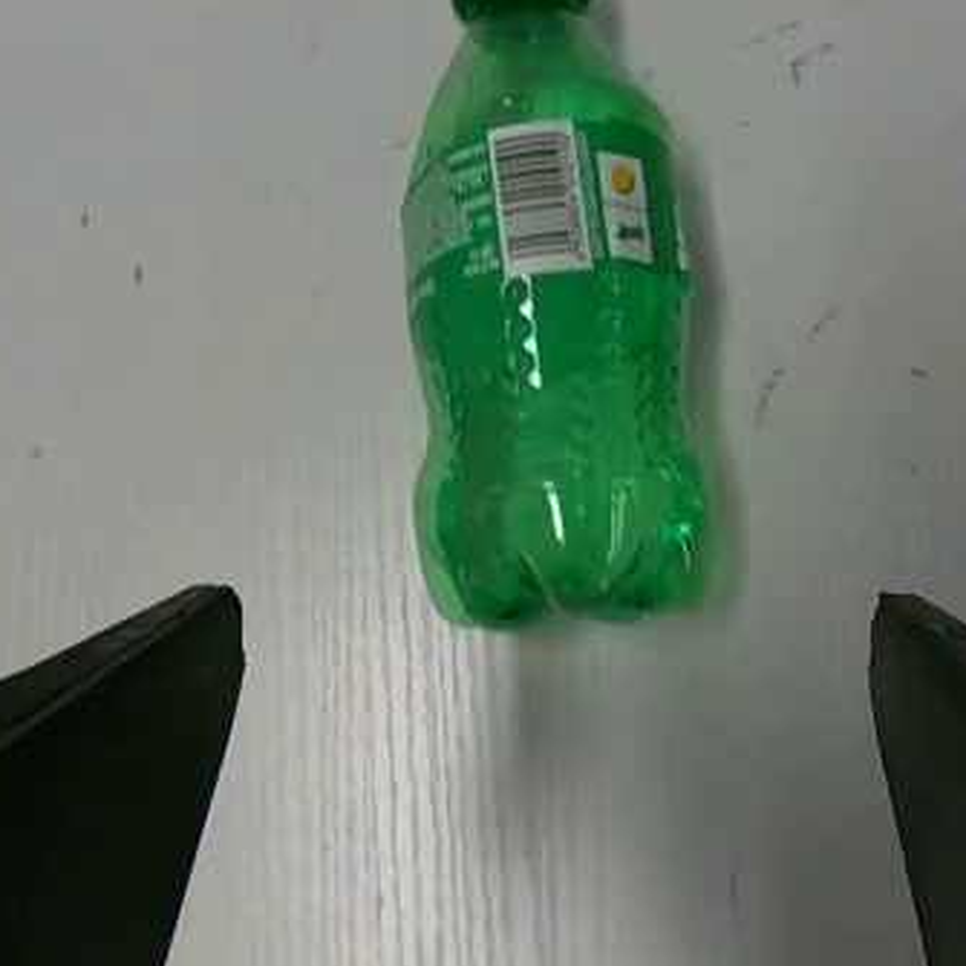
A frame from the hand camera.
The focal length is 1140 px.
What forward advance puts the fingertips level with the green bottle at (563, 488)?
A: 2.5 cm
B: 12.0 cm
C: 5.4 cm
Answer:
C: 5.4 cm
Verify: TCP axis passes within 2 cm of the green bottle.
A: No
B: Yes
Answer:
A: No
